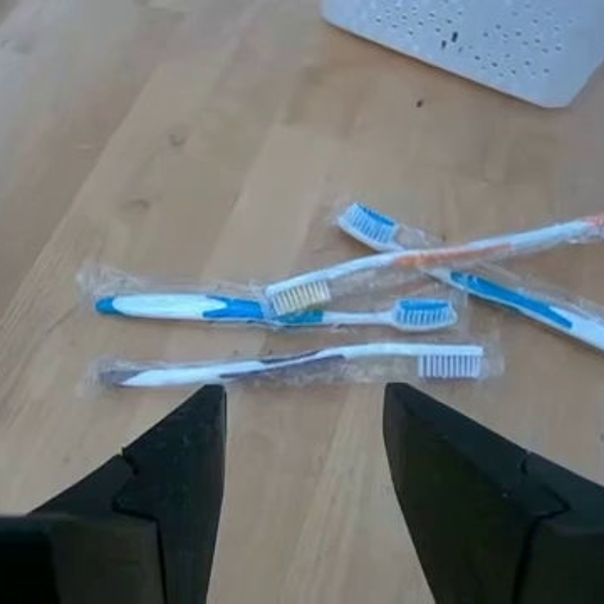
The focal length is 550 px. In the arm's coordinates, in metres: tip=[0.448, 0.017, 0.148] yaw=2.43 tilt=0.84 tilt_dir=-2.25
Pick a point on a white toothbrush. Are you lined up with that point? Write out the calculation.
White toothbrush: pixel (445, 361)
Spot straight below the gripper: (287, 508)
Gap right in the image ≈ 0.076 m
Gap up in the image ≈ 0.064 m
Image right, in the arm's axes = (cos(yaw), sin(yaw)) = (cos(2.43), sin(2.43)) = (-0.757, 0.653)
Image up, in the arm's axes = (-sin(yaw), cos(yaw)) = (-0.653, -0.757)
Move = gap right * image right + gap up * image up = 0.076 * (-0.757, 0.653) + 0.064 * (-0.653, -0.757) = (-0.099, 0.001) m
Goal = tip + move = (0.448, 0.017) + (-0.099, 0.001) = (0.349, 0.018) m
Length of the move = sqrt((-0.099)^2 + 0.001^2) = 0.099 m
Lined up (within 0.02 m)? 0.099 >= 0.02, so no
